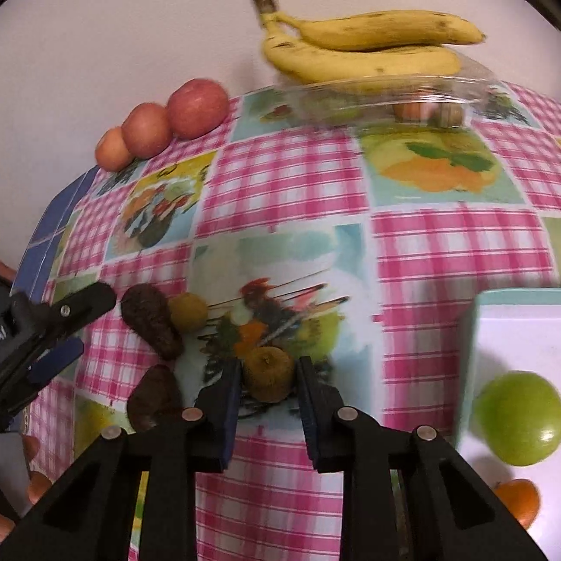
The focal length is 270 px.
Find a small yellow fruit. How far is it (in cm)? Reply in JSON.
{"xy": [189, 311], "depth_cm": 14.8}
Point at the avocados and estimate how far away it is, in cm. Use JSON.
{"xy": [152, 322], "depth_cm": 15.1}
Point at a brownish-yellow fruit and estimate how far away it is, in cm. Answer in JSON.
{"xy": [269, 373], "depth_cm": 11.4}
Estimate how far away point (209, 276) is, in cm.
17.4
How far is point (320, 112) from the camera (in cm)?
17.0
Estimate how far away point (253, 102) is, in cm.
26.7
